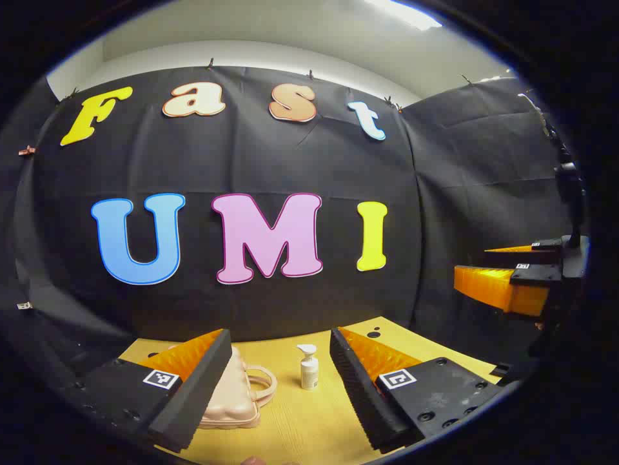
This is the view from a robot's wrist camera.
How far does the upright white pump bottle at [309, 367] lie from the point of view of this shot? 399 mm
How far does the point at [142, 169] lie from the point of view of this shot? 492 mm
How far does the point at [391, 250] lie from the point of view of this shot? 867 mm
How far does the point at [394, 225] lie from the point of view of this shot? 878 mm
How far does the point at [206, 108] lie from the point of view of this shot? 591 mm
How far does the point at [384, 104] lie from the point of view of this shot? 980 mm
